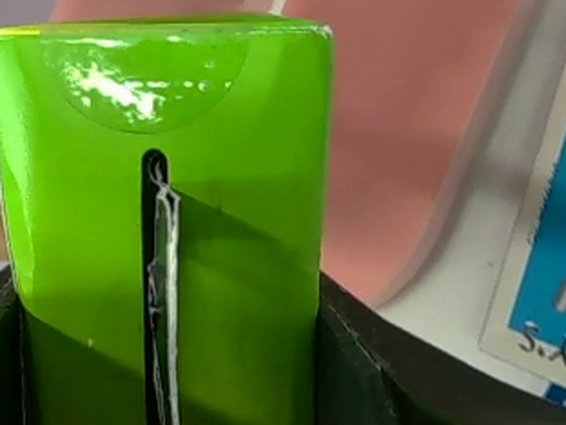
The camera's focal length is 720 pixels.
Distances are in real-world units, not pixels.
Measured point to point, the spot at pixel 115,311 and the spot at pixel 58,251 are 1.3 cm apart.
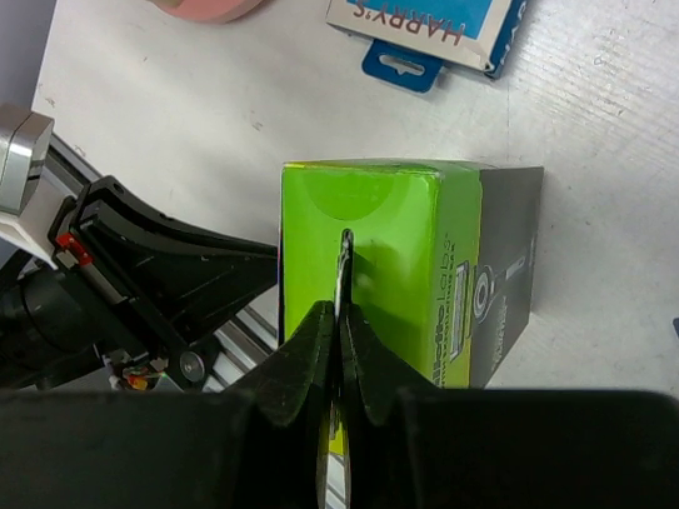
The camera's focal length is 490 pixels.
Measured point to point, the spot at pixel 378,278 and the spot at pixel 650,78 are 22.4 cm apart.
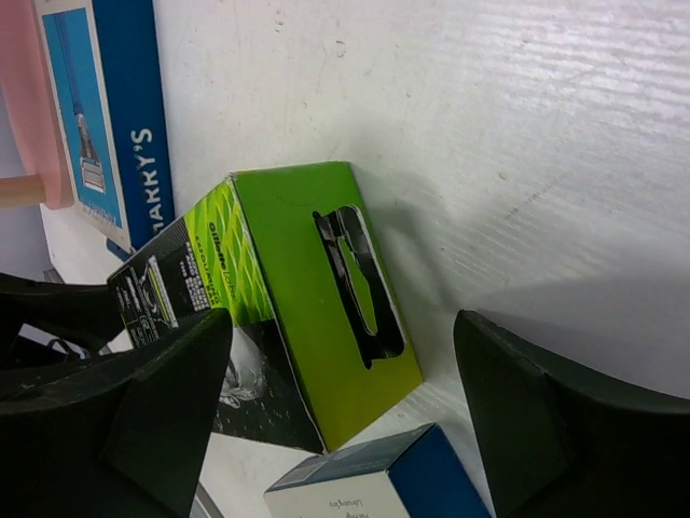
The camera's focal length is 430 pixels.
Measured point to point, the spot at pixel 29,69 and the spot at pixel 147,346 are 39.4 cm apart.
